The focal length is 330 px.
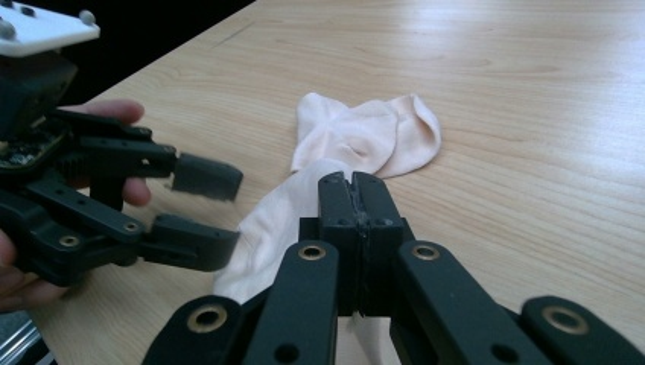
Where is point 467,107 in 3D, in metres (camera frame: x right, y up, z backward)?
(0.109, 0.056, -0.247)

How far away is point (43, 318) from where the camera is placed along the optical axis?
194 millimetres

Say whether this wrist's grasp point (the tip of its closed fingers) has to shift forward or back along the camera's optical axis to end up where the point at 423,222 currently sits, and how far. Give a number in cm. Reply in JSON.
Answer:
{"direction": "forward", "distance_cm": 7.3}

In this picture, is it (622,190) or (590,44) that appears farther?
(590,44)

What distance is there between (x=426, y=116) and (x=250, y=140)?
0.141 meters

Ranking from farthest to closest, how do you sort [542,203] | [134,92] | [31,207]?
1. [134,92]
2. [542,203]
3. [31,207]

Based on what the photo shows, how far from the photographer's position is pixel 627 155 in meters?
0.187

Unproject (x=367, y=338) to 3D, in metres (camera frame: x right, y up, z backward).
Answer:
(0.019, -0.064, -0.136)

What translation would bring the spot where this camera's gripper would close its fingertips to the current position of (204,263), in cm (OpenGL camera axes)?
(-6.5, -3.2, -4.5)

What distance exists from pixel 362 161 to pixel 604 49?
0.734 feet

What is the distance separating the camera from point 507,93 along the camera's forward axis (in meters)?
0.249

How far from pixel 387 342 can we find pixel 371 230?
0.260 feet

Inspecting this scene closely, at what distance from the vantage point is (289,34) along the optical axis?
426 mm

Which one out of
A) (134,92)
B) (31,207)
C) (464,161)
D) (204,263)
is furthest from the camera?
(134,92)

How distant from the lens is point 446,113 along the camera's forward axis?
0.248 m

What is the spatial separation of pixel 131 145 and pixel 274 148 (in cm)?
10.4

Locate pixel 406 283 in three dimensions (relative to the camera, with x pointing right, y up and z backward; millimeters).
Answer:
(17, -20, -67)

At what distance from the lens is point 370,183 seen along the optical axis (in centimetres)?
9.7

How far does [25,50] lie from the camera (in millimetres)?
134

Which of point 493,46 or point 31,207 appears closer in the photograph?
point 31,207

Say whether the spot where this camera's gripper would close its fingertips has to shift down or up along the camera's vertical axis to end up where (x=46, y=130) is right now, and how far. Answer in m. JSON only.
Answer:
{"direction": "up", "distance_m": 0.032}

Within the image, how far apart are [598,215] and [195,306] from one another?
195 millimetres

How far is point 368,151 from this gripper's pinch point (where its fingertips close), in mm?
108

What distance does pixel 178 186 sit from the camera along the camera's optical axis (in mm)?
204

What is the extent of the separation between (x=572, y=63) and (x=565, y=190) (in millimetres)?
140

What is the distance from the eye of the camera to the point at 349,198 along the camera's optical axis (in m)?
0.090

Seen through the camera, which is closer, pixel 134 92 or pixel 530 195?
pixel 530 195
